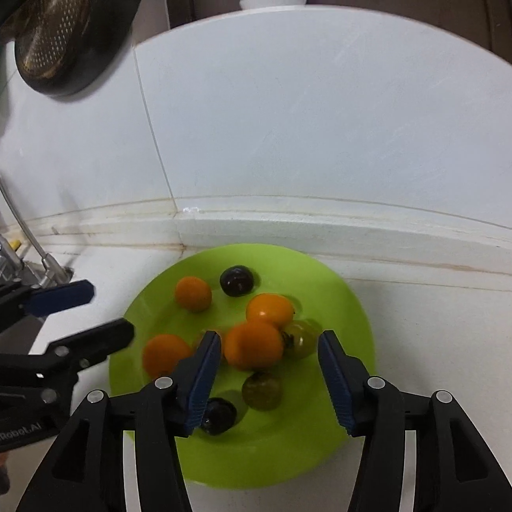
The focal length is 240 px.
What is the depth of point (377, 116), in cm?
15.3
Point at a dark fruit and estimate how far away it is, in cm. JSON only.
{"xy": [236, 279], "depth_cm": 20.9}
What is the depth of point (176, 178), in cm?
23.3
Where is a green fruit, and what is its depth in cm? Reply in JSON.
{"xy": [299, 334], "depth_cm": 16.5}
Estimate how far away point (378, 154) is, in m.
0.178
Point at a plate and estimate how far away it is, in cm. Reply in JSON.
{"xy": [271, 447], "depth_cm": 12.7}
